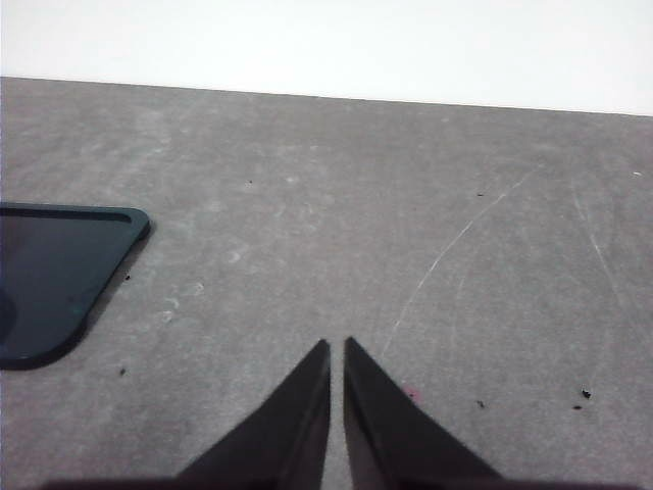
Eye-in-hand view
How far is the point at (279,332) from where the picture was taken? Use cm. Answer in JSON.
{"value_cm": 29.1}

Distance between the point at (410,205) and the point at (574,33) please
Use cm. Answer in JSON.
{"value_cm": 41.4}

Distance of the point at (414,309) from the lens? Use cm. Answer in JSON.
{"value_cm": 31.5}

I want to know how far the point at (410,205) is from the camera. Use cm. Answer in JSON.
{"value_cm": 43.5}

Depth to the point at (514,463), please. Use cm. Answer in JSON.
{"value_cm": 22.6}

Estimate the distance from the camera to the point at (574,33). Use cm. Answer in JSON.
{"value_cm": 63.5}

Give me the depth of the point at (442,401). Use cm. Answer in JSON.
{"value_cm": 25.3}

